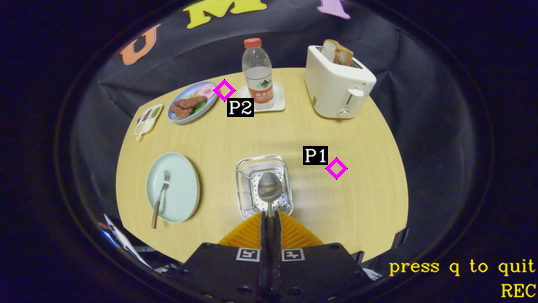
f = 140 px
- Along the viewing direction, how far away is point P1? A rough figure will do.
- 29 cm.
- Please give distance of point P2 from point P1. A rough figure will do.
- 45 cm.
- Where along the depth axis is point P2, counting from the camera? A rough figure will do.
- 41 cm.
